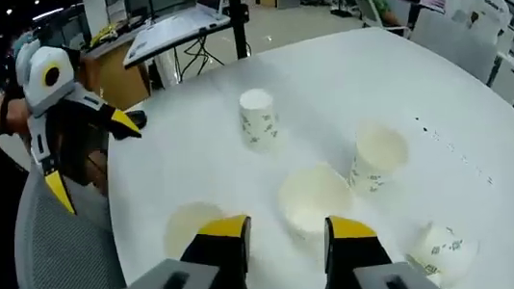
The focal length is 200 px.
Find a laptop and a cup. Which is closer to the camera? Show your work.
Laptop: at (167, 33), depth ≈ 41.6 cm
Cup: at (258, 117), depth ≈ 29.4 cm
Comparison: 29.4 < 41.6
Answer: cup
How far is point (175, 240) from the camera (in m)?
0.136
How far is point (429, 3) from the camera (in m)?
1.758
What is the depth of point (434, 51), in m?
0.722
